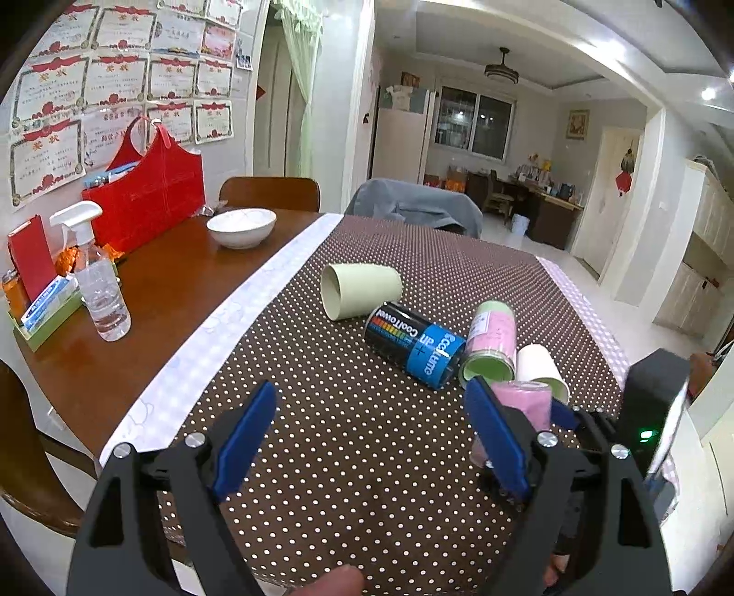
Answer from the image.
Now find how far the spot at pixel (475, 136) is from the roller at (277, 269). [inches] There isn't a roller in this view.
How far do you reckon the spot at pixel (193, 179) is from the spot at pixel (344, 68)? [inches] roughly 72.4 inches
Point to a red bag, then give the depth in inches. (147, 193), 21.3 inches
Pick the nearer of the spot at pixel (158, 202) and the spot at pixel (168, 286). the spot at pixel (168, 286)
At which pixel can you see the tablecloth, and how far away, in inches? (348, 449), 9.5 inches
